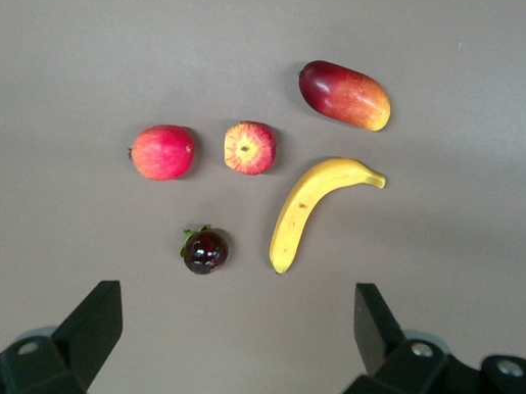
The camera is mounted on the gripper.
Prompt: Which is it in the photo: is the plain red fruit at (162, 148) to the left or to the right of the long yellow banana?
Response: left

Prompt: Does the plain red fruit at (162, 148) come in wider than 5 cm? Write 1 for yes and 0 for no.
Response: 1

